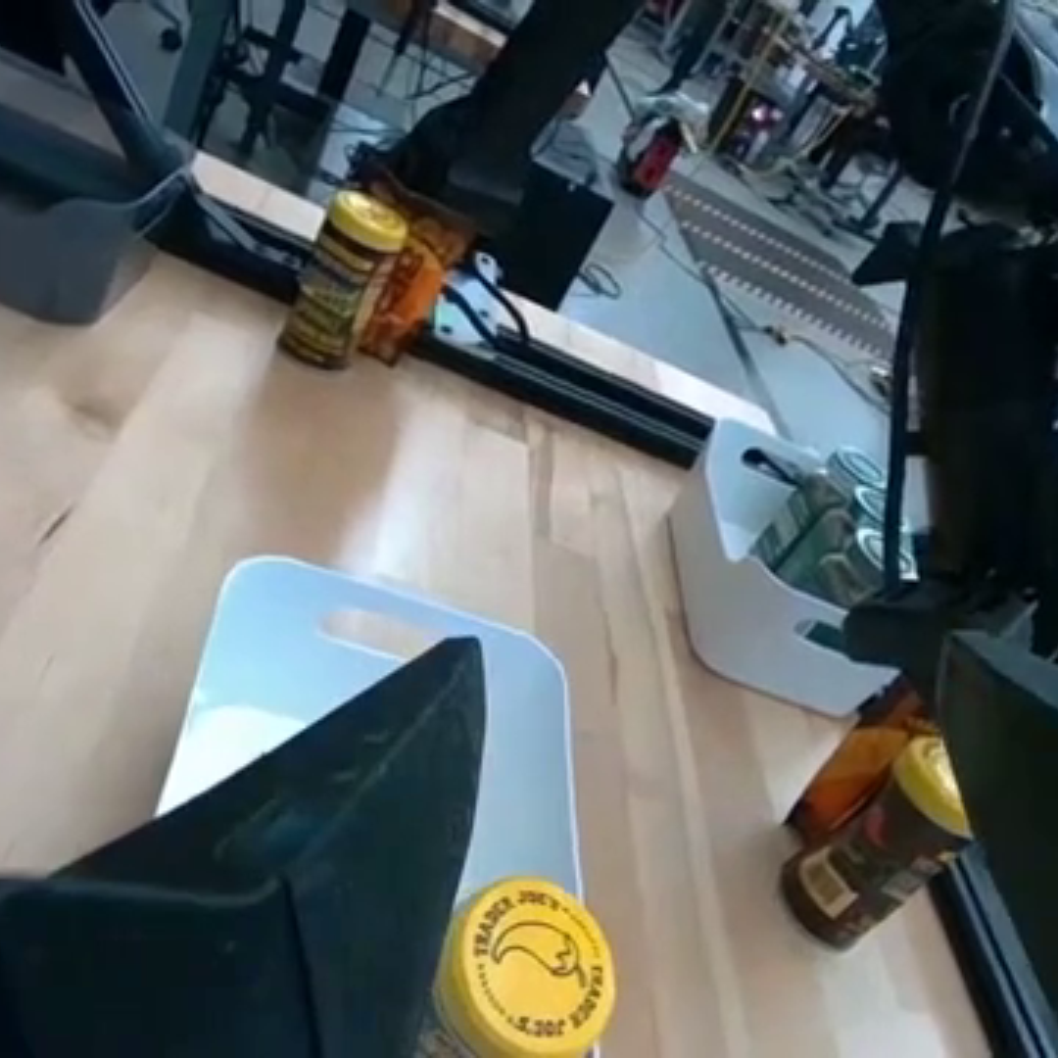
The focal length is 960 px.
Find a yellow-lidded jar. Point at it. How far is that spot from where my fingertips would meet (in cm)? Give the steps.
Where the fingertips would meet: at (701, 685), depth ~ 10.9 cm
Yellow-lidded jar: at (365, 230), depth ~ 57.3 cm
Forward = object depth - fingertip depth = 57.3 - 10.9 = 46.4 cm
Right of the fingertips ~ -15.6 cm
Down from the fingertips ~ -19.4 cm
Distance = sqrt(forward**2 + right**2 + down**2) = sqrt(46.4**2 + (-15.6)**2 + (-19.4)**2) = 52.7 cm
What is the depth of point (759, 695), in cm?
59.9
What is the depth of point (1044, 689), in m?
0.092
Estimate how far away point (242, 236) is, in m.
0.657
